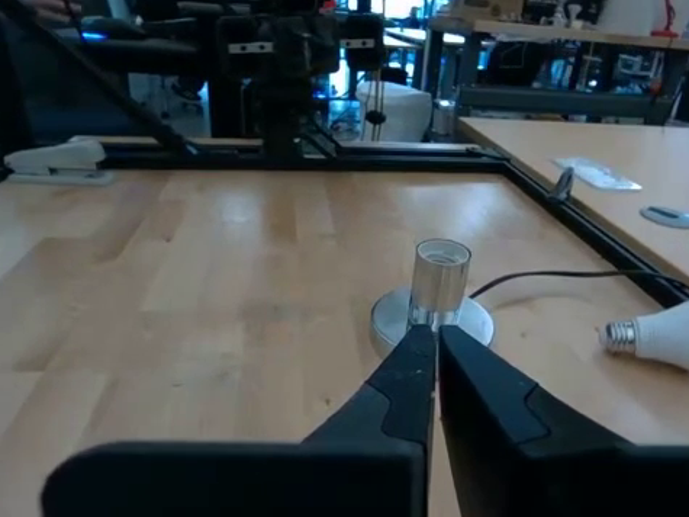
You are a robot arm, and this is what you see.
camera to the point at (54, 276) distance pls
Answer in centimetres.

Its depth is about 44.4 centimetres.

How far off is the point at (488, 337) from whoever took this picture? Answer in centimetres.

The camera is 34.9 centimetres from the point at (488, 337).

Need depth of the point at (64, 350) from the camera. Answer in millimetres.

354 millimetres, roughly.

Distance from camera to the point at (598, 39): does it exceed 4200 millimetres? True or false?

False.

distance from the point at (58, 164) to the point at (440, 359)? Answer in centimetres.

Close to 70.3 centimetres.

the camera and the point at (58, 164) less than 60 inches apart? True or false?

True.

